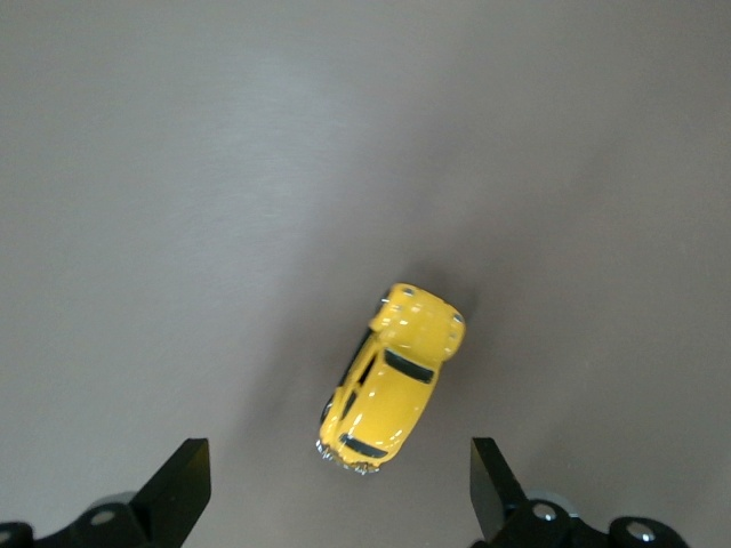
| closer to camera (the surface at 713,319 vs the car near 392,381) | The car near 392,381. |
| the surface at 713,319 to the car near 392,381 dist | 21cm. |
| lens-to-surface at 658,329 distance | 27cm. |
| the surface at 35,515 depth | 25cm. |
